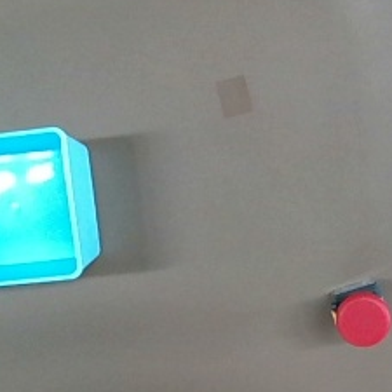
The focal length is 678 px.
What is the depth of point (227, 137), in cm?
53.9
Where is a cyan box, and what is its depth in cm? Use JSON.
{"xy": [82, 206], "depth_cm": 50.8}
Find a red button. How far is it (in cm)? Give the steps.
Position in the image: (363, 318)
Opposite edges: (337, 332), (389, 306)
Size in pixels = sqrt((389 - 337)^2 + (332 - 306)^2) = 58 px
Real size ≈ 4.1 cm
Distance from the camera = focal length * real size / size in pixels = 678 * 4.1 / 58 = 47.9 cm
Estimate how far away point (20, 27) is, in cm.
53.6
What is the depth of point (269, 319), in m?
0.551
